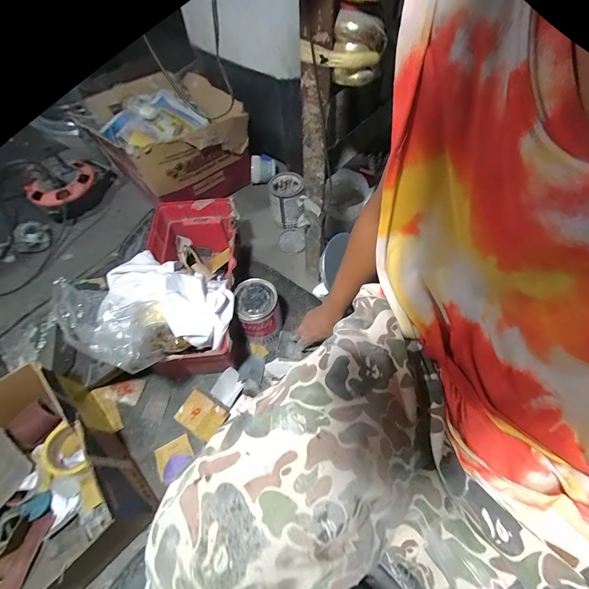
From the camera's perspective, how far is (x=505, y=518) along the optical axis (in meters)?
0.275

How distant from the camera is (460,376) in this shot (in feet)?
1.018

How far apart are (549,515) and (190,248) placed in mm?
827

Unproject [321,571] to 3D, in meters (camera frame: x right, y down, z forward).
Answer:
(0.019, 0.194, 0.217)

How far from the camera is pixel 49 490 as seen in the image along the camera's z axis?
1.892 ft

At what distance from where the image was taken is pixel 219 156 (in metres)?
0.885

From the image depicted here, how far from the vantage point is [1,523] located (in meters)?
0.545

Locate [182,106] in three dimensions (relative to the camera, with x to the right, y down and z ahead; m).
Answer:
(-0.348, -0.587, 0.965)

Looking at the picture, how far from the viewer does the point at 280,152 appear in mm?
948

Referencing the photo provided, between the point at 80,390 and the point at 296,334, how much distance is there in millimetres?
488

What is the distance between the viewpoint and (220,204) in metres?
0.794

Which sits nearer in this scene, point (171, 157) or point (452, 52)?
point (452, 52)

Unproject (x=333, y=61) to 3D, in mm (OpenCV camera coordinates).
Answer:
(49, -288, 383)

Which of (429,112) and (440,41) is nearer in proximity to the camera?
(440,41)

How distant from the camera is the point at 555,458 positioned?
11.06 inches

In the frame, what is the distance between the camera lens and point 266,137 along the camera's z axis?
906 mm

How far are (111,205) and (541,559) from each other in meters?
1.221

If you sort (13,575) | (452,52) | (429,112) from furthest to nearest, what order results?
1. (13,575)
2. (429,112)
3. (452,52)

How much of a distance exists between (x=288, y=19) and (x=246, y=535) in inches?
36.68

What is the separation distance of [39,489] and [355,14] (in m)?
0.890

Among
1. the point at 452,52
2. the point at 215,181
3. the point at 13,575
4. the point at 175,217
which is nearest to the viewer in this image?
the point at 452,52

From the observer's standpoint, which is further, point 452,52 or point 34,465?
point 34,465

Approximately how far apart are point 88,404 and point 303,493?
0.627 metres
